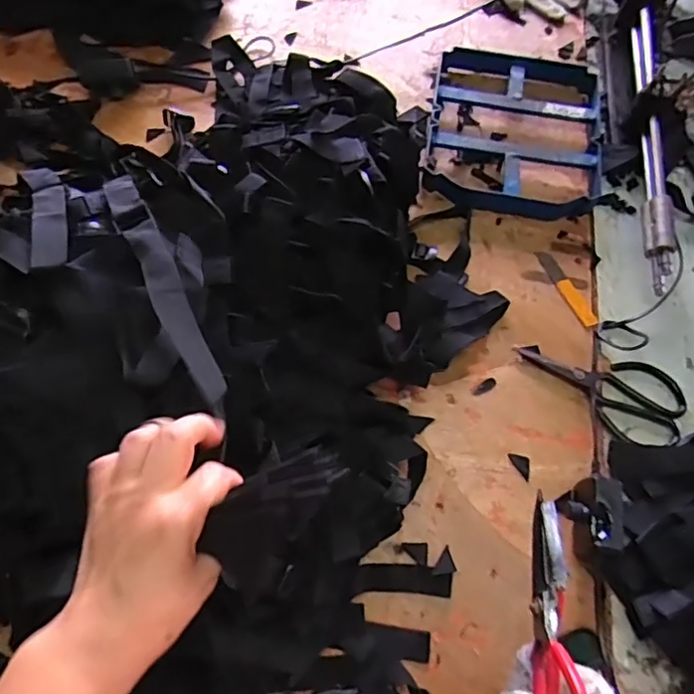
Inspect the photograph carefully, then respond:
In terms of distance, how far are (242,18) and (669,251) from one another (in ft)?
2.207

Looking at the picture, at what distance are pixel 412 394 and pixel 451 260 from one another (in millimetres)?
170

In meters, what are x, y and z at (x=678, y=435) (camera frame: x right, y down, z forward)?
(0.345, 0.092, 0.597)

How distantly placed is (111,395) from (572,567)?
455mm

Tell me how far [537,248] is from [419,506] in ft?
1.133

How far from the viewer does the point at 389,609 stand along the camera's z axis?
538mm

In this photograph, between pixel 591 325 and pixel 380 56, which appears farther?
pixel 380 56

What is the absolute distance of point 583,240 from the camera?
70.4 centimetres

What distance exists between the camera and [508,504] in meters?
0.579

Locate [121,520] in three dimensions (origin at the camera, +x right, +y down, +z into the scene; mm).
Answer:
(-120, 93, 307)

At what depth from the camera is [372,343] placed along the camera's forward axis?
1.628ft

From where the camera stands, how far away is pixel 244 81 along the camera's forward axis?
78.6cm

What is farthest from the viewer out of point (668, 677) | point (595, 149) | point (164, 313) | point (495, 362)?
point (595, 149)

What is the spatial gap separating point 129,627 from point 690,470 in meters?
0.522

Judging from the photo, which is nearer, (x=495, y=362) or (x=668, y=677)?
(x=668, y=677)

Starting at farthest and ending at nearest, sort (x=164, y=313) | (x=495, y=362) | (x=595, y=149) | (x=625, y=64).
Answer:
(x=625, y=64) → (x=595, y=149) → (x=495, y=362) → (x=164, y=313)

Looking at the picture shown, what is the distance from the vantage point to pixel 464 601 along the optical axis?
54.4 centimetres

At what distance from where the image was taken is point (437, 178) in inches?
28.27

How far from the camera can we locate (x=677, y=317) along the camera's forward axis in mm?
656

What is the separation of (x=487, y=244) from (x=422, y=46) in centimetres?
35.0

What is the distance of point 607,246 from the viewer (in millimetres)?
697

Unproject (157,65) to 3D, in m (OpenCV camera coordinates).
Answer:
(-0.259, -0.385, 0.784)

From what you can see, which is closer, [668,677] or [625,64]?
[668,677]
